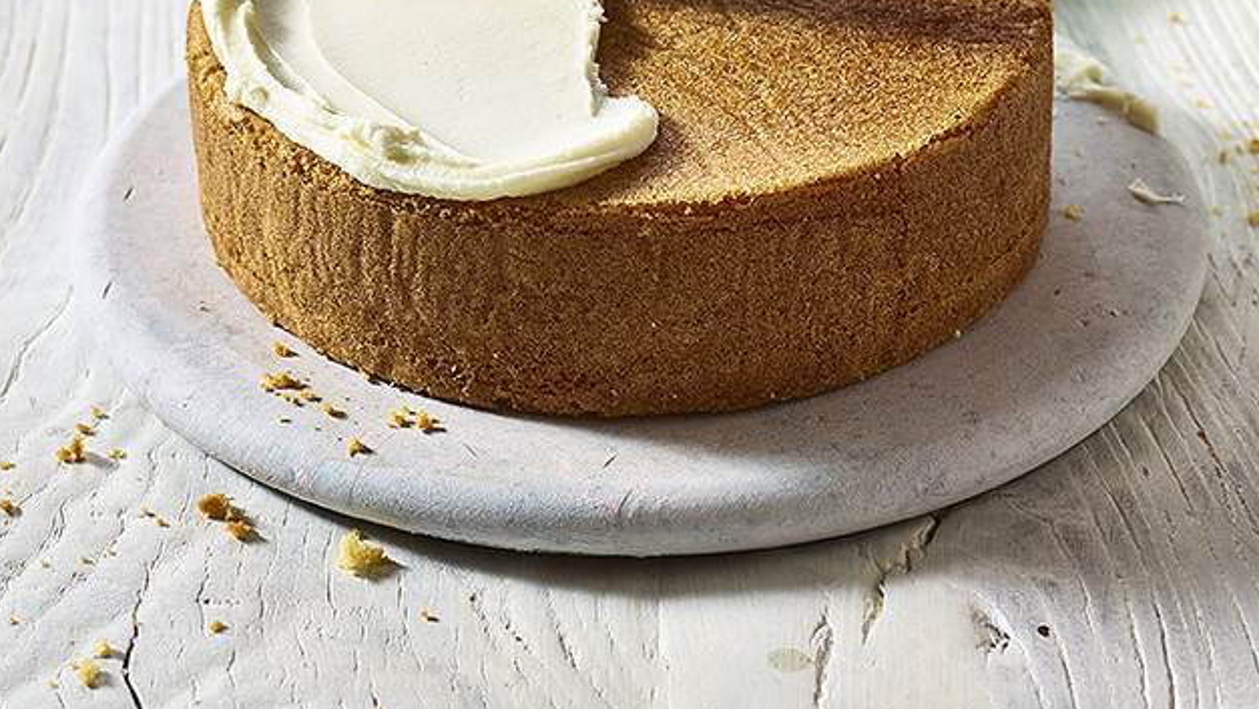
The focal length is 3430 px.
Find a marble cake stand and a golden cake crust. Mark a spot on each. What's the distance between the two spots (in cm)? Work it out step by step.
Marble cake stand: pixel (663, 460), depth ~ 80.4 cm
Golden cake crust: pixel (741, 173), depth ~ 80.6 cm
Offset in the image plane ~ 7.0 cm
Depth offset = 80.6 - 80.4 = 0.2 cm
Distance = sqrt(offset in the image plane**2 + depth offset**2) = sqrt(7.0**2 + 0.2**2) = 7.0 cm
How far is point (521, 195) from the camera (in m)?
0.80
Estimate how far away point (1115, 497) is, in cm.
80.9
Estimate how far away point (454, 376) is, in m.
0.82
